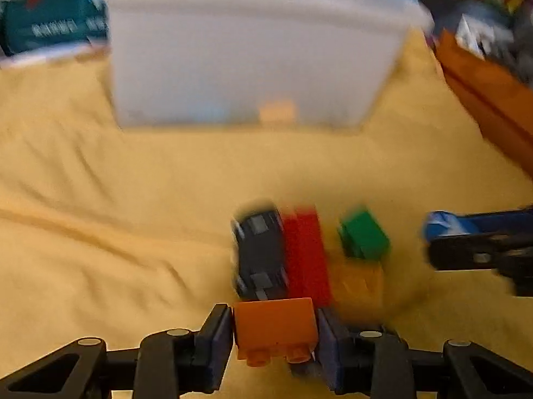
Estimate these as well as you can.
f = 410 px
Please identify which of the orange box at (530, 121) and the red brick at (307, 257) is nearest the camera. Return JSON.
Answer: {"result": "red brick"}
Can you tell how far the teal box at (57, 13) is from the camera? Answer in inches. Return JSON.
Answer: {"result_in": 16.3}
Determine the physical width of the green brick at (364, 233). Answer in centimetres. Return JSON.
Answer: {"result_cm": 2.9}
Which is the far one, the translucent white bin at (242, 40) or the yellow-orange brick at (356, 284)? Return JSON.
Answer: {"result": "translucent white bin"}
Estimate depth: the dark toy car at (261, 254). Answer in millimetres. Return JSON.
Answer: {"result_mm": 241}
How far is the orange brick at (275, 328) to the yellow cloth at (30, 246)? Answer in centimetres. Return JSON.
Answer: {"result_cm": 17.3}
